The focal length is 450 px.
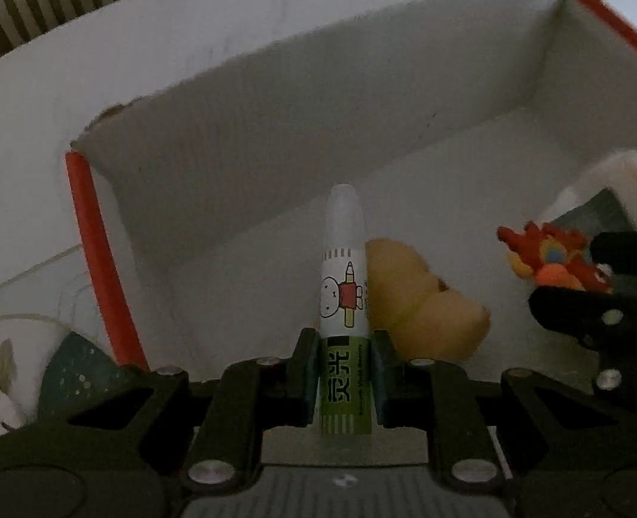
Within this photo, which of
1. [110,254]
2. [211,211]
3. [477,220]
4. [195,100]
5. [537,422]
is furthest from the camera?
[477,220]

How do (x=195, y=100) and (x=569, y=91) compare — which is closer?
(x=195, y=100)

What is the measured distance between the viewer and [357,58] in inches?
7.46

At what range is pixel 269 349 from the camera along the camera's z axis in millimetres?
219

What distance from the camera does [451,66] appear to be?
0.22 metres

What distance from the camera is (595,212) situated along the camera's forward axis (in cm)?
19.6

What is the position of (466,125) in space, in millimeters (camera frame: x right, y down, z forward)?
(96, -86, 271)

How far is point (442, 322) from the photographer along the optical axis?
0.18 metres

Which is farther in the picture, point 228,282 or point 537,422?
point 228,282

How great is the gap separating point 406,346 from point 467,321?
28mm

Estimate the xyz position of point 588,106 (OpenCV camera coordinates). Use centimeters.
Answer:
(16.7, -9.3, 23.0)

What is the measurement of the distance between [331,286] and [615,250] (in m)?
0.12

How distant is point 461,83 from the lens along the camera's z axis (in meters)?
0.23

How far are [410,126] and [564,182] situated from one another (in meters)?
0.11

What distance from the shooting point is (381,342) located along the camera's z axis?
12.9cm

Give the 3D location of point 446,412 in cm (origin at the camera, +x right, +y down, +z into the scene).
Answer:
(2.4, 2.9, 7.9)

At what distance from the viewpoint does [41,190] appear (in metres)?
0.28

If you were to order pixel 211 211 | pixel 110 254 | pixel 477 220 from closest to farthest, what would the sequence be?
pixel 110 254
pixel 211 211
pixel 477 220

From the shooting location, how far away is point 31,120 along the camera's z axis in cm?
31.5

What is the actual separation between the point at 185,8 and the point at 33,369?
0.34 metres

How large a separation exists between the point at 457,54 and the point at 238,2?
9.75 inches

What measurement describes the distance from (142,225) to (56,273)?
0.325 ft

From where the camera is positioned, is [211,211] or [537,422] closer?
[537,422]
